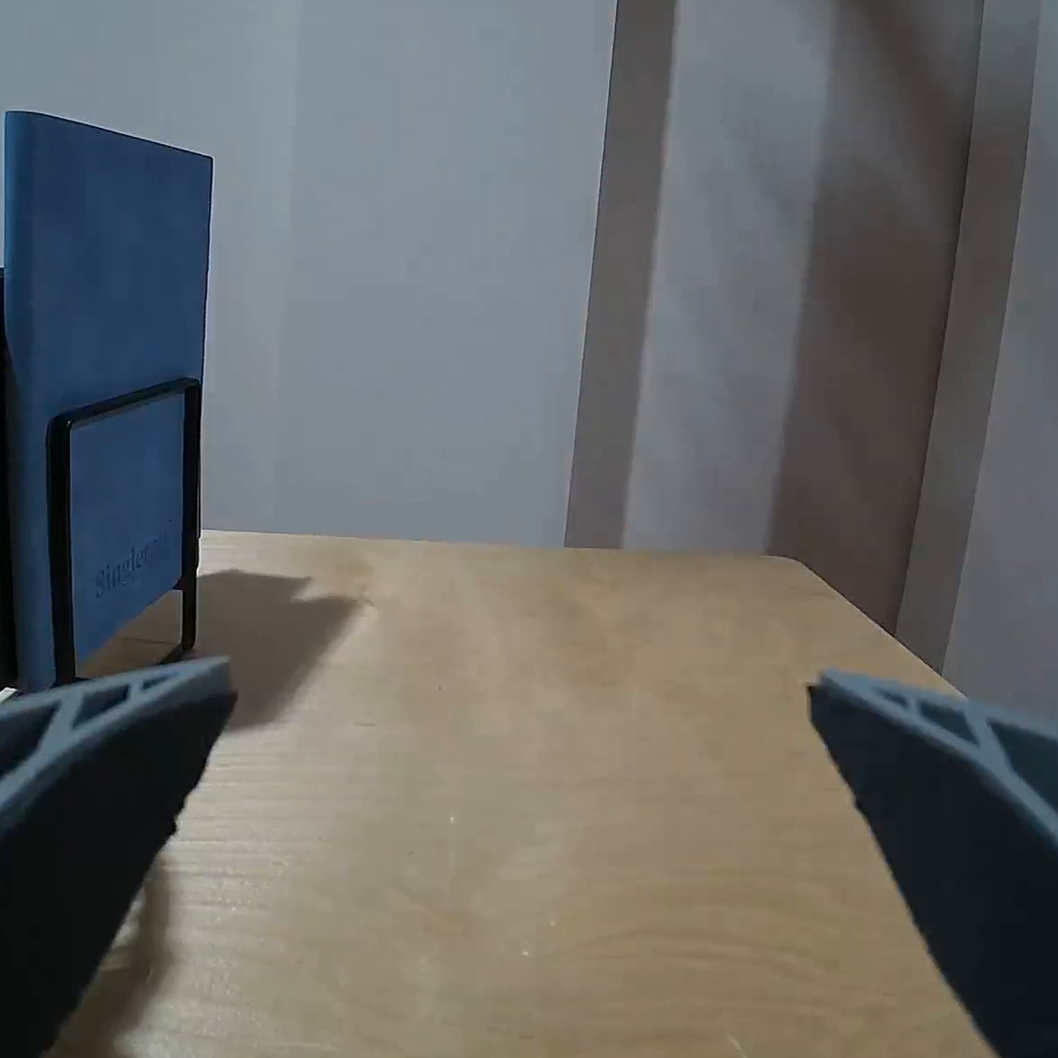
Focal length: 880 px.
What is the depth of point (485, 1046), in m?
0.228
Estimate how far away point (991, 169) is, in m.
1.614
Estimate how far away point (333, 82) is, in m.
1.346
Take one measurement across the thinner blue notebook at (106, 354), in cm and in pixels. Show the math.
Actual size ~ 20.9 cm
Endpoints: (105, 643), (108, 131)
Apparent size = sqrt((108 - 105)**2 + (643 - 131)**2) = 512 px
